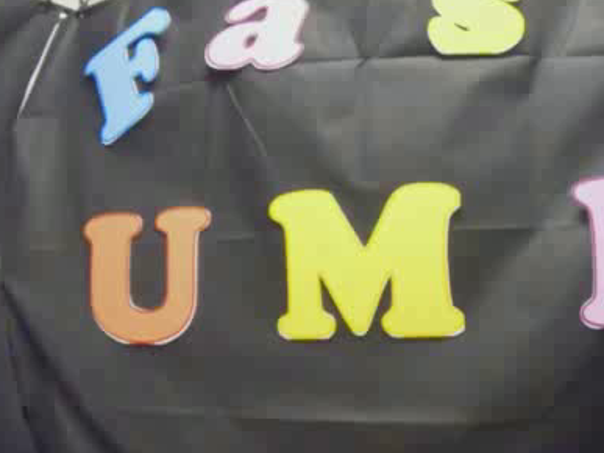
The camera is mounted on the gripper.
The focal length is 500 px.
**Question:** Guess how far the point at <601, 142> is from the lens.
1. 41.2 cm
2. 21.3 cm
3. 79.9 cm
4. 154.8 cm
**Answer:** 3

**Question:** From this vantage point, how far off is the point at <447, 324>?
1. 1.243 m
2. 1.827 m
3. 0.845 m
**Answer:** 3

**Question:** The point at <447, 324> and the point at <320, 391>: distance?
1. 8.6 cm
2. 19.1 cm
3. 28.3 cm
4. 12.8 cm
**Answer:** 3

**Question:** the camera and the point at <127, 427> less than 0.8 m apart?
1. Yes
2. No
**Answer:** 2

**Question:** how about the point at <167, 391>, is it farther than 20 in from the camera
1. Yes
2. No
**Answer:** 1

